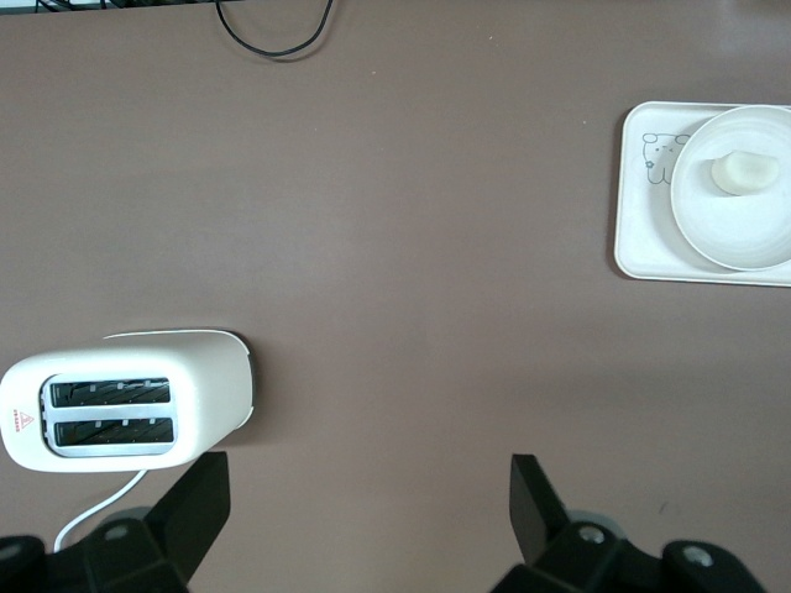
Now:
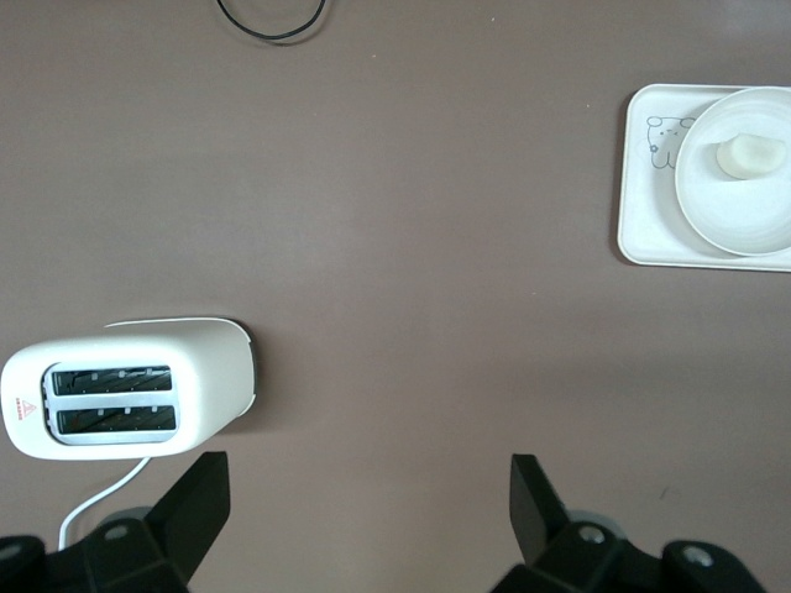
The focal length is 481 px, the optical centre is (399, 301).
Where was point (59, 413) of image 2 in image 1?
[57, 424]
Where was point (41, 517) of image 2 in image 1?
[38, 529]
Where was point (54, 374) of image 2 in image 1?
[53, 386]
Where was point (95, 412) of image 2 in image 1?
[93, 423]
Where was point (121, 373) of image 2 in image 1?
[120, 385]
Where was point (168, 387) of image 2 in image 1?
[166, 399]
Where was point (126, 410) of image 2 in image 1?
[124, 422]
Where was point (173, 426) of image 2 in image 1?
[171, 439]
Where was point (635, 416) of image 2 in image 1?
[633, 430]
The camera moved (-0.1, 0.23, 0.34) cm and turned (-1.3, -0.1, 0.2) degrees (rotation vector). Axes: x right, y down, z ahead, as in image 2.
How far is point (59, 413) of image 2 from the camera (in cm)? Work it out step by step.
In image 1: (57, 424)
Lens distortion: small
Corrected for the turn = (57, 424) rotated by (1.3, 0.1, -0.2) degrees = (61, 413)
Parallax in x = 61 - 59 = 2 px, too small to triangulate
Depth by eye ~ 50.2 cm
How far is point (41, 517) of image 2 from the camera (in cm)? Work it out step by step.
In image 1: (38, 529)
Lens distortion: small
Corrected for the turn = (38, 529) rotated by (1.3, 0.1, -0.2) degrees = (44, 517)
Parallax in x = 44 - 41 = 3 px, too small to triangulate
Depth by eye ~ 66.2 cm
